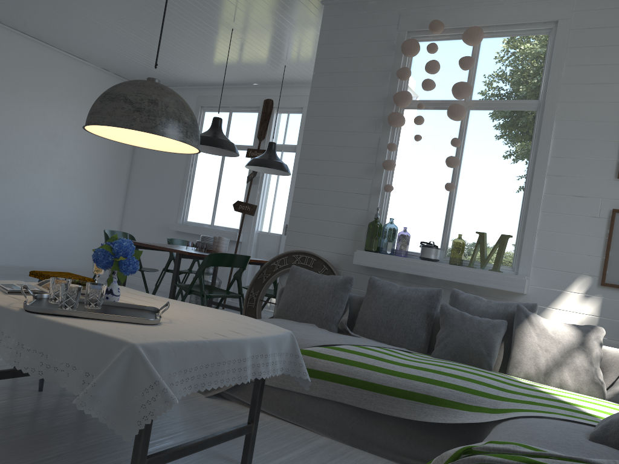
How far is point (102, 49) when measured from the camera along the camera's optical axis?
326 inches

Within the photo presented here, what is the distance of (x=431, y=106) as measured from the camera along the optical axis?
16.0 feet

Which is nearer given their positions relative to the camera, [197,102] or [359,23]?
[359,23]

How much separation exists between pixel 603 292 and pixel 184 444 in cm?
324

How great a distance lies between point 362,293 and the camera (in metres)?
4.98

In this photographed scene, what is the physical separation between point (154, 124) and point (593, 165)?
10.8 feet

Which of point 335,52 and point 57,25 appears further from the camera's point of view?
point 57,25

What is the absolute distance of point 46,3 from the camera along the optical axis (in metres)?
6.74

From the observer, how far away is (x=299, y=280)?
4.63 metres

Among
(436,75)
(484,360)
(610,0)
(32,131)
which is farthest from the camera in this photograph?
(32,131)

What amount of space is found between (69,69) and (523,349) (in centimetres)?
831

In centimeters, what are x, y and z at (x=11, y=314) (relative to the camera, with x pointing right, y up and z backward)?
(-127, -31, -229)

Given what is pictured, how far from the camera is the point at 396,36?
503 centimetres

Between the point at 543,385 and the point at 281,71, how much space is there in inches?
234

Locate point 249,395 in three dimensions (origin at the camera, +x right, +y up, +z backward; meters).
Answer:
(-0.42, -1.07, -3.74)

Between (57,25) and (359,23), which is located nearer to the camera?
(359,23)

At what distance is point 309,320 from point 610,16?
335cm

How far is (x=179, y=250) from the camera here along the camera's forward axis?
560 cm

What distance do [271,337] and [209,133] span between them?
4.08 metres

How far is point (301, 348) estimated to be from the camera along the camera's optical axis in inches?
146

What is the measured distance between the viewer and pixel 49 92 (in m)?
8.58

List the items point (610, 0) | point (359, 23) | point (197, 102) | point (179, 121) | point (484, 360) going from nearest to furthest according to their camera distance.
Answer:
1. point (179, 121)
2. point (484, 360)
3. point (610, 0)
4. point (359, 23)
5. point (197, 102)

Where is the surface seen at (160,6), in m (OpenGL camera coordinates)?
(-1.74, 2.75, -6.27)
